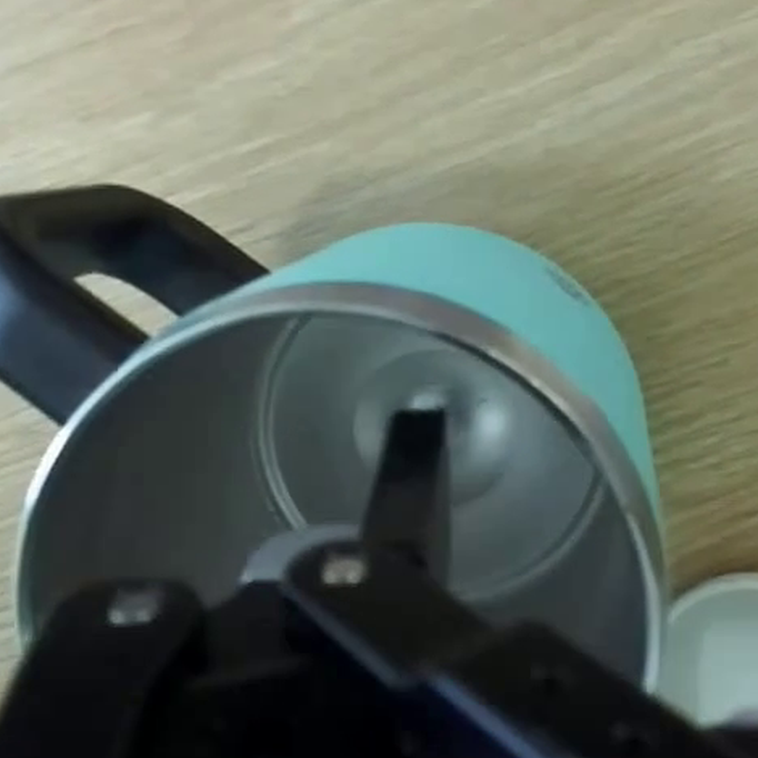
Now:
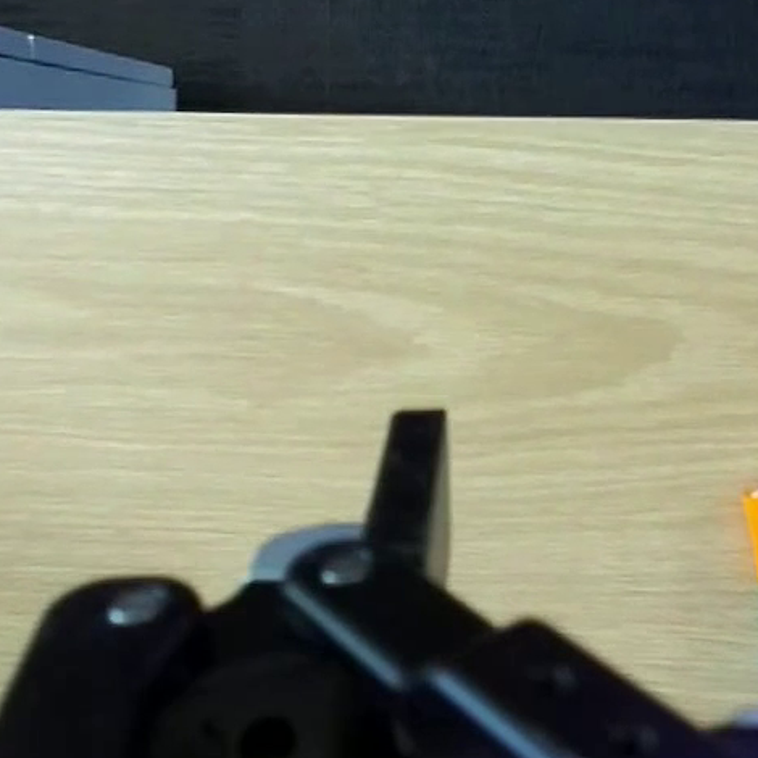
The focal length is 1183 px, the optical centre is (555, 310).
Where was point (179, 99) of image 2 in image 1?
hidden
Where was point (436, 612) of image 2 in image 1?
on the gripper
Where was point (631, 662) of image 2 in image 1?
out of view
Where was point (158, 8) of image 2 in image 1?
out of view
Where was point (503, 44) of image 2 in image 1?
out of view
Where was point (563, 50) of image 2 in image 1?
out of view
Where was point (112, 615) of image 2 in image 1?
on the gripper
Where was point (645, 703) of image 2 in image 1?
on the gripper
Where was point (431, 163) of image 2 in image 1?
out of view
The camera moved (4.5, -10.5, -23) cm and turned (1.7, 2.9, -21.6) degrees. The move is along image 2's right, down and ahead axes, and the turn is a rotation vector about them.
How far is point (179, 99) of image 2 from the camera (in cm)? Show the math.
Match in image 1: hidden, so can't triangulate
Depth: about 129.8 cm
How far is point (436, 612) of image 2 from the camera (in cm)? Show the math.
Match in image 1: it moves with the camera, so can't triangulate
Depth: about 10.8 cm
